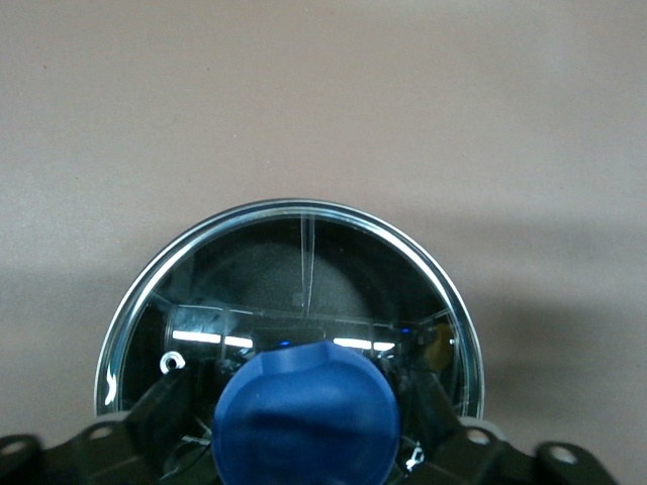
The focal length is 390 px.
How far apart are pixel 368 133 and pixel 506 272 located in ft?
0.46

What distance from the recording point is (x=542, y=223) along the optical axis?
28.6 cm

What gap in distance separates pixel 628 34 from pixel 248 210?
1.091 feet

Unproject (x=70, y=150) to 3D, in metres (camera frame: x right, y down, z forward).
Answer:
(-0.166, -0.063, 0.252)

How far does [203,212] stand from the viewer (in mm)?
259

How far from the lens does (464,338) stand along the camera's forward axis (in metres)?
0.18

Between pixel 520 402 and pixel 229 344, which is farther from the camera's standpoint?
pixel 520 402

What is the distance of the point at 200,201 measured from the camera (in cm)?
25.9

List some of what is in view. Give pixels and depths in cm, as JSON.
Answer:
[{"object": "blue knob", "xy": [302, 416], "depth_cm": 12.4}]

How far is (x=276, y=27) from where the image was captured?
0.896ft

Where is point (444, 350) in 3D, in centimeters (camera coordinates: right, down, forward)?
(5.7, 5.0, 18.9)

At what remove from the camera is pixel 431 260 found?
0.616ft

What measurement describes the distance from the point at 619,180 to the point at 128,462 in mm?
353

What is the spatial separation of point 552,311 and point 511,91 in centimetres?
16.5

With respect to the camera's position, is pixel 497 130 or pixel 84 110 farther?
pixel 497 130

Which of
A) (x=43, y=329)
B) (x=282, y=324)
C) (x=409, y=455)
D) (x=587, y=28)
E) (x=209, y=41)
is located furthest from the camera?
(x=587, y=28)

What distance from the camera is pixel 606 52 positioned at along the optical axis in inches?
11.87

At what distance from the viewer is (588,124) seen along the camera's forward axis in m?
0.30
